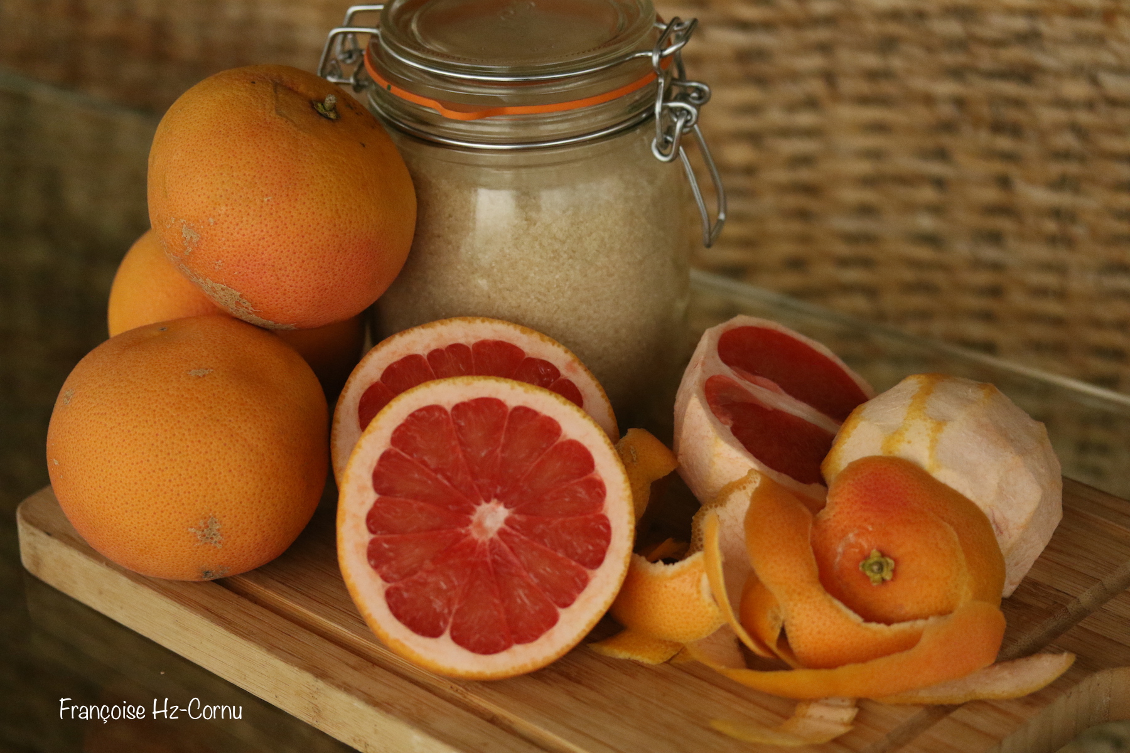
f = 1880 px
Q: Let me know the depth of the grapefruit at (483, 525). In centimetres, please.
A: Depth: 63.0 centimetres.
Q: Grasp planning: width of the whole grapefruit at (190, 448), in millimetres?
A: Roughly 98 millimetres.
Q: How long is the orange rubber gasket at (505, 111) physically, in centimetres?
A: Approximately 10.6 centimetres.
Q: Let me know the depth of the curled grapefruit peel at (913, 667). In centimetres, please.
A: Looks like 60.0 centimetres.
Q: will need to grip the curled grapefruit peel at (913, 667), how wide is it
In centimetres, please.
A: 11.8 centimetres or so.
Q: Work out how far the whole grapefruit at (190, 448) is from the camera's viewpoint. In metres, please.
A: Looks like 0.639 metres.
